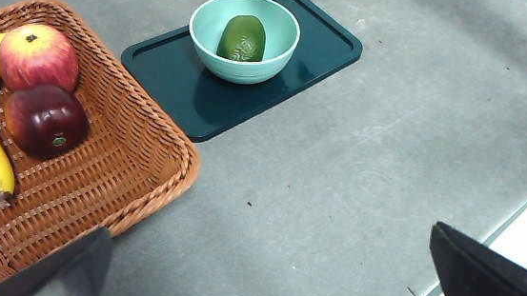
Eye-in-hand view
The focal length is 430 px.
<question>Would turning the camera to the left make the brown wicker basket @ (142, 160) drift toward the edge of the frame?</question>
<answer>No</answer>
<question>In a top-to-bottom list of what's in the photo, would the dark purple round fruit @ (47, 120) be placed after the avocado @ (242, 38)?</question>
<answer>Yes</answer>
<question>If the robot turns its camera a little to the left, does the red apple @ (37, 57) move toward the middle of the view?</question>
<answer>Yes</answer>
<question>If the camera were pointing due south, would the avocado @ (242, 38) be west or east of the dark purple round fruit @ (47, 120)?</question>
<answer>West</answer>
